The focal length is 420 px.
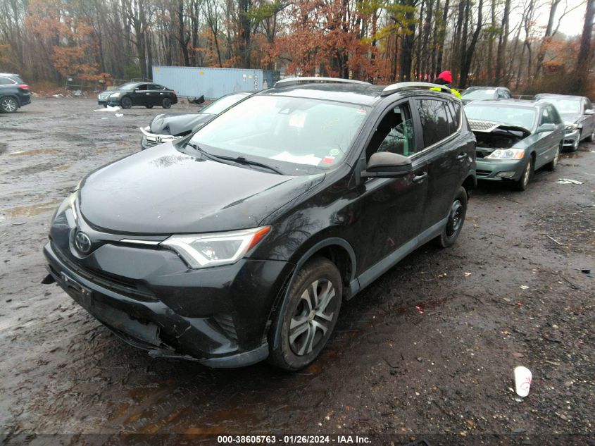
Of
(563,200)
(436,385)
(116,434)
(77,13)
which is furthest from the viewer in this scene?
(77,13)

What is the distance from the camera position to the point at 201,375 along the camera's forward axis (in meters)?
2.81

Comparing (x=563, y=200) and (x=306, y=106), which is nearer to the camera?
(x=306, y=106)

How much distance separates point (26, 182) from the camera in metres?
7.46

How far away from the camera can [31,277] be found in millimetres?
4020

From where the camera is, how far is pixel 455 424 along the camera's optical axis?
2521 millimetres

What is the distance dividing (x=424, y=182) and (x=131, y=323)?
2.83 metres

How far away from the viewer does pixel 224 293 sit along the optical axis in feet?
7.37

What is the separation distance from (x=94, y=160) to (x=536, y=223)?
29.6 feet

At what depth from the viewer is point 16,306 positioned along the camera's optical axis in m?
3.51

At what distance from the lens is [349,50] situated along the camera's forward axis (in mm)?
23812

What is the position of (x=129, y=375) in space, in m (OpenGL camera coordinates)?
(-1.10, -1.00, -2.76)

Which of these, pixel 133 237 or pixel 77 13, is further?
pixel 77 13

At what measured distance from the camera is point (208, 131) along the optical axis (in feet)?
12.7

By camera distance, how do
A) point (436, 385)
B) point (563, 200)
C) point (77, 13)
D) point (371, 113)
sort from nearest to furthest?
1. point (436, 385)
2. point (371, 113)
3. point (563, 200)
4. point (77, 13)

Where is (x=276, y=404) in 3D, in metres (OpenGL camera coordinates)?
(-0.13, -1.12, -2.61)

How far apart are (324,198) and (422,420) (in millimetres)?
1494

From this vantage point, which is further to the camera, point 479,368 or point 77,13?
point 77,13

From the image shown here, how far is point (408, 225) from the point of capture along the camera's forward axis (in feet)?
12.6

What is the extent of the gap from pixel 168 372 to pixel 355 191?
1.80m

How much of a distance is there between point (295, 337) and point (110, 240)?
1.27 m

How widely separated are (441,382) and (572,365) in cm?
109

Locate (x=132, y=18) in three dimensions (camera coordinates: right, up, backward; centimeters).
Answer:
(-1669, 2068, -4256)
